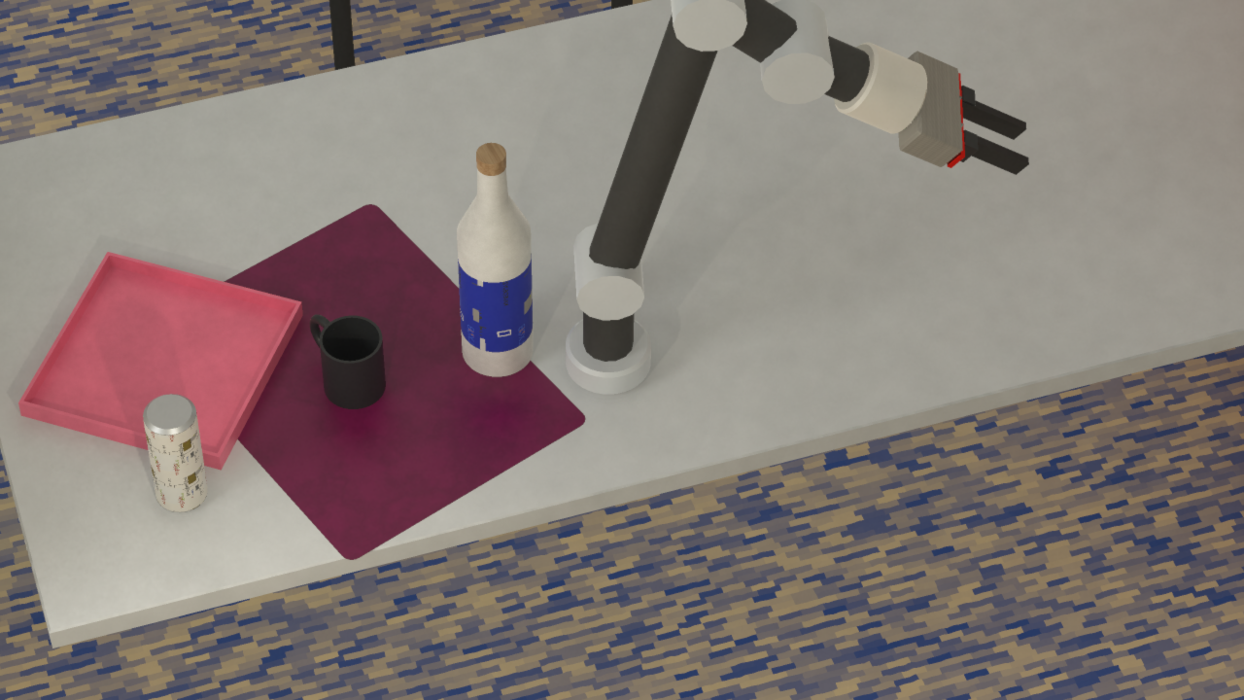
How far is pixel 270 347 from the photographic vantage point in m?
3.490

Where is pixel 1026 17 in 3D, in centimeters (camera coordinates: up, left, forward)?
(39.0, -47.4, 383.4)

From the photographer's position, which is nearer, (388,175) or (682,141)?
(682,141)

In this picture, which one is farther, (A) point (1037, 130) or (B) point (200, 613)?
(B) point (200, 613)

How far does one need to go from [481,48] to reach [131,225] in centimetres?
47.1

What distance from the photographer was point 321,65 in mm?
4670

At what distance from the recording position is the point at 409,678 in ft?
13.066

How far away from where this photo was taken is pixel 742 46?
3.100 m

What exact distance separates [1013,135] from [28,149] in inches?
44.68

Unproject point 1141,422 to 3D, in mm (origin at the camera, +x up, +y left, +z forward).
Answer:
(-94, -675, 4253)

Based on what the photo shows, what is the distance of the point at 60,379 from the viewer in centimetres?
345.8

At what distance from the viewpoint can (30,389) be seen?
342.6cm

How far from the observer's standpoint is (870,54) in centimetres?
315.8

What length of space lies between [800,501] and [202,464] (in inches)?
42.12

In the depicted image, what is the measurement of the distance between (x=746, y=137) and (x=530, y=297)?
41.8 cm

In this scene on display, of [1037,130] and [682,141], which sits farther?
[1037,130]

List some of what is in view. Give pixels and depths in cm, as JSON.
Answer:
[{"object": "tray", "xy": [160, 352], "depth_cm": 348.4}, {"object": "can", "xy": [175, 452], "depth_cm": 327.0}]

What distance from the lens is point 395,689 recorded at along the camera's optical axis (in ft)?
13.029
